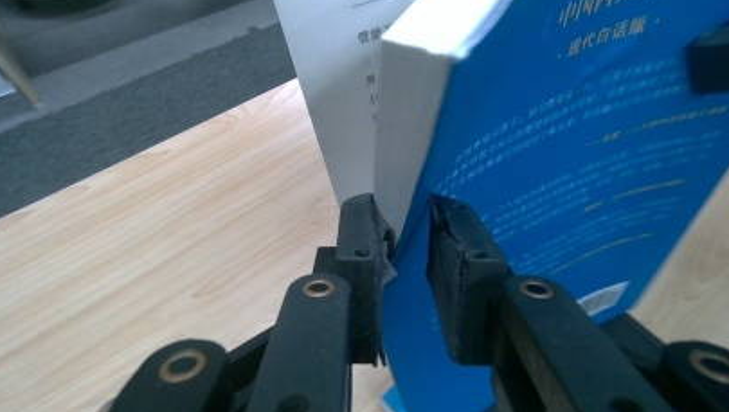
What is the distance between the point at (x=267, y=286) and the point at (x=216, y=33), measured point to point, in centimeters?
142.2 cm.
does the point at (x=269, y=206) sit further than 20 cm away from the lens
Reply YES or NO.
YES.
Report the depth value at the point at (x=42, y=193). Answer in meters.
1.049 m.
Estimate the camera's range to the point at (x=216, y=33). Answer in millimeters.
1467 mm.
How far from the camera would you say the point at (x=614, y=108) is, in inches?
5.2 in.
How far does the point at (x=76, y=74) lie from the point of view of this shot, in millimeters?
1301 mm.
